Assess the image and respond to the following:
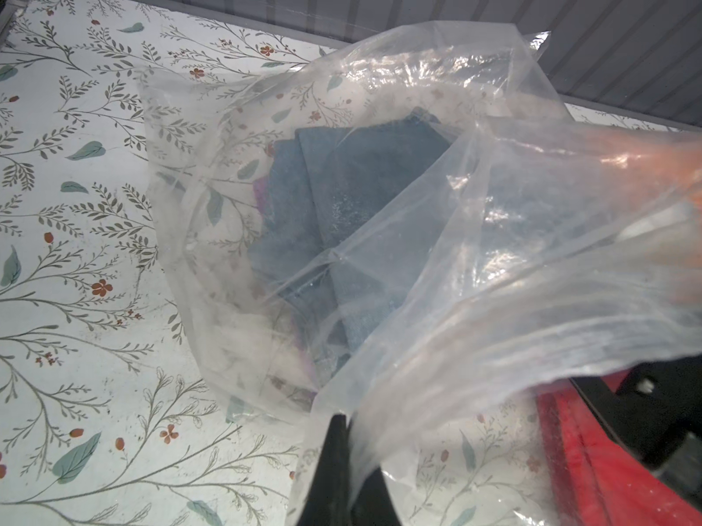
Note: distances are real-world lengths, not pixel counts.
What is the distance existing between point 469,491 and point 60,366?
350 mm

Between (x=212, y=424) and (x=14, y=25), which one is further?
(x=14, y=25)

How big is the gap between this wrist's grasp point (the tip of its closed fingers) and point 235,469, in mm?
189

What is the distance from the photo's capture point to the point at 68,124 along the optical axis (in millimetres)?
287

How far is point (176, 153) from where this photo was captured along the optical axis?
0.303 metres

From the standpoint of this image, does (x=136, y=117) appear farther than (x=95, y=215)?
Yes

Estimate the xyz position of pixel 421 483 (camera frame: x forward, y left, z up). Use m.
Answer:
(0.254, -0.060, -0.177)

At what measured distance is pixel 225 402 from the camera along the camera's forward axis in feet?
0.794

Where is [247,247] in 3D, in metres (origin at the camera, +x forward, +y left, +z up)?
(0.279, 0.099, 0.014)

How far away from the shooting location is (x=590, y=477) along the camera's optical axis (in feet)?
0.814

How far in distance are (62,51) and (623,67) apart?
0.770 meters

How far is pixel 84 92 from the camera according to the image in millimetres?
302

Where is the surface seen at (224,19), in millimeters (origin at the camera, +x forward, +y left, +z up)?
(379, 165, 298)

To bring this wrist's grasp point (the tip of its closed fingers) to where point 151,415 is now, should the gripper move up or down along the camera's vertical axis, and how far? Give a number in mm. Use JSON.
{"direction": "down", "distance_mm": 62}

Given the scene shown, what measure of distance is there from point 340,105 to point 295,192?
0.471 feet

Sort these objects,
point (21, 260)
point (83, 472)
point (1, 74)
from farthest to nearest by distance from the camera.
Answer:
1. point (1, 74)
2. point (21, 260)
3. point (83, 472)

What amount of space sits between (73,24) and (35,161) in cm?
17.4

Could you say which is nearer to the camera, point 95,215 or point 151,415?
point 151,415

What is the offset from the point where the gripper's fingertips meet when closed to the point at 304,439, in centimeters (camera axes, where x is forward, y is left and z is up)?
(15.2, 3.7, -8.9)

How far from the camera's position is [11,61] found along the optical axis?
0.294 metres

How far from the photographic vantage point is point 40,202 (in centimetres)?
25.8

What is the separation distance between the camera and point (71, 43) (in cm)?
31.6

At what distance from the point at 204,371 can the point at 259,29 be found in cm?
40.1

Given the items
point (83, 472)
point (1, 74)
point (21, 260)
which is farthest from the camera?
point (1, 74)

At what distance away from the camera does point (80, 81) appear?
11.98 inches

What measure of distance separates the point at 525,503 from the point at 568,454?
0.186ft

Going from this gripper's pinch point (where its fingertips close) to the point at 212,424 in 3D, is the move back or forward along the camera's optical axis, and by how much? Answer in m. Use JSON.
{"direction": "forward", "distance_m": 0.139}
